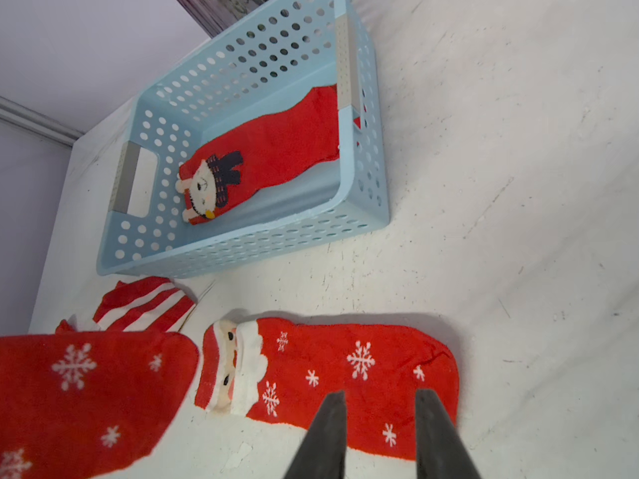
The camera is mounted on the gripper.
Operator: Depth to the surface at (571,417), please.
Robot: ~6.9 in
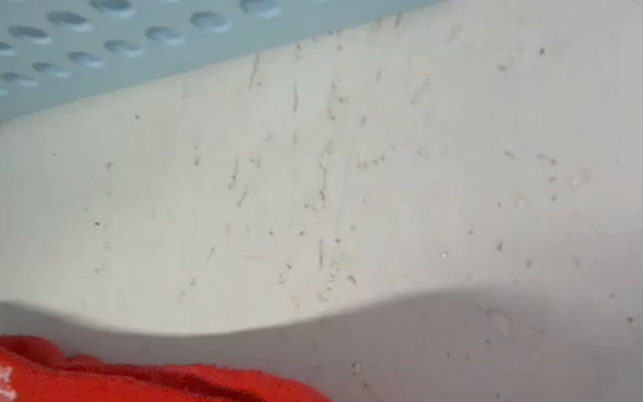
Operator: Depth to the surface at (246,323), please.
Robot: ~5.8 in
